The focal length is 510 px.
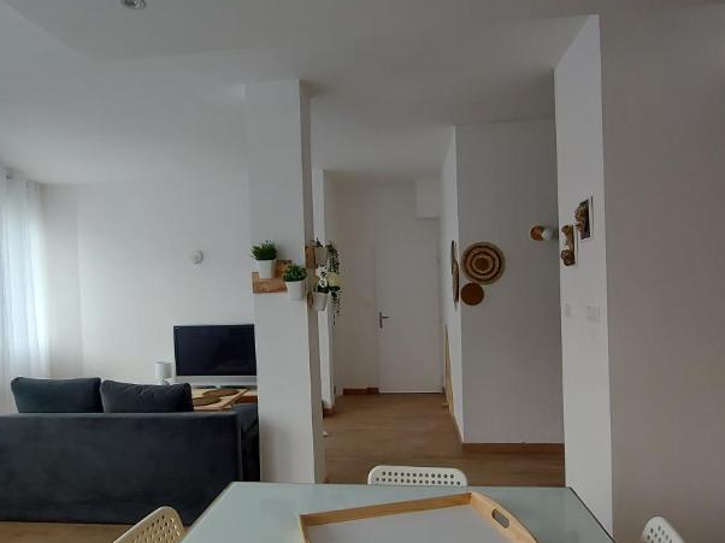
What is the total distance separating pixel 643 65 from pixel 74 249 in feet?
18.2

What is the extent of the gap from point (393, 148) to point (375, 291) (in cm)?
222

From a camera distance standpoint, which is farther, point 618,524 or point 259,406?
point 259,406

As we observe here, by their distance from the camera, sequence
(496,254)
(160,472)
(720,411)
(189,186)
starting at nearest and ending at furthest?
(720,411) < (160,472) < (496,254) < (189,186)

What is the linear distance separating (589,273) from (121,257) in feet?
16.0

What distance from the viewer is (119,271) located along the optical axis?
563 centimetres

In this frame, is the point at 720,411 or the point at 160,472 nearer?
the point at 720,411

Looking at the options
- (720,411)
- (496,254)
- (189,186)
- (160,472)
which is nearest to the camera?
(720,411)

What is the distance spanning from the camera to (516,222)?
13.1 ft

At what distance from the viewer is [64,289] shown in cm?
554

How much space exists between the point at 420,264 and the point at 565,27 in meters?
3.98

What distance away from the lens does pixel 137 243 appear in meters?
5.64

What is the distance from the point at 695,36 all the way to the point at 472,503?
2302 mm

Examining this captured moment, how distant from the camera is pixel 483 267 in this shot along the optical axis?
13.1ft

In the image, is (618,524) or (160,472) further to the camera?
(160,472)

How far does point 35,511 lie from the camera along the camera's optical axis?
3021 mm

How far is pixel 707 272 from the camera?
236cm

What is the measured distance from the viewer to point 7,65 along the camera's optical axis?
113 inches

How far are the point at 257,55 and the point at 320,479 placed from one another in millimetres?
2502

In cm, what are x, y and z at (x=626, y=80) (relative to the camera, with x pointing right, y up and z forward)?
(122, 87, 241)

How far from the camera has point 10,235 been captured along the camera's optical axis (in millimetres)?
4677

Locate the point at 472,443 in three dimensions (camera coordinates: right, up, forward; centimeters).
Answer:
(88, -138, 400)

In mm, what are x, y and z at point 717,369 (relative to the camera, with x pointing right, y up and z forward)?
(1635, -458, 2352)
